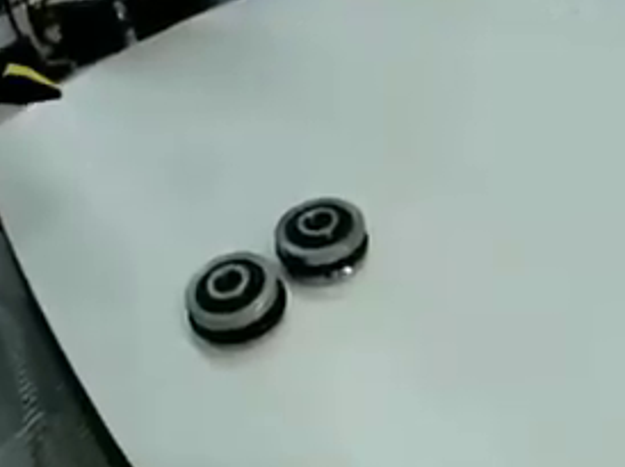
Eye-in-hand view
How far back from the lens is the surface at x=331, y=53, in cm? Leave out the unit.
43.4

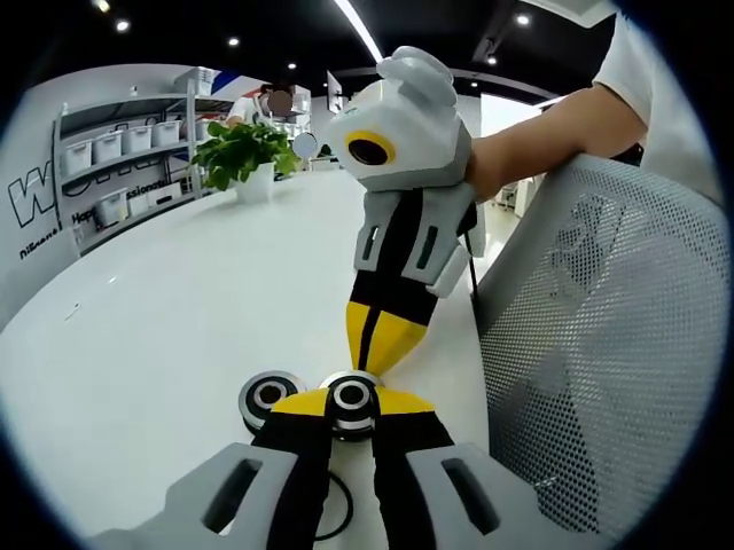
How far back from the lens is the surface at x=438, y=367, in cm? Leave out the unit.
16.3

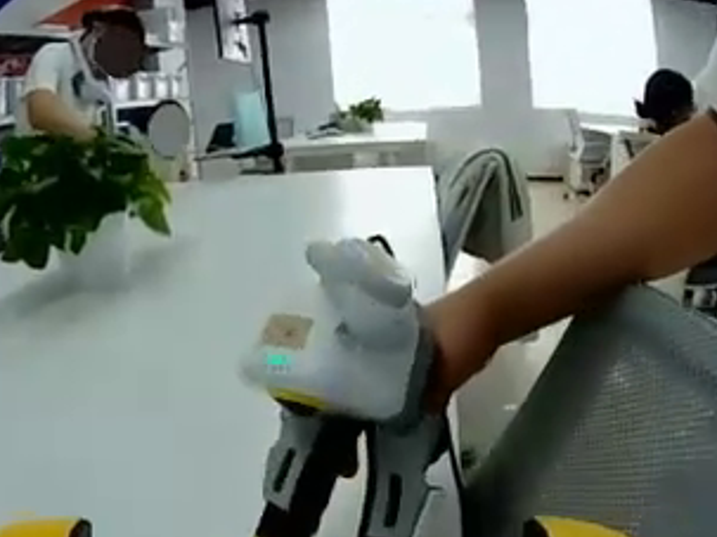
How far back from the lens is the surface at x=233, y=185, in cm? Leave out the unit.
181.0

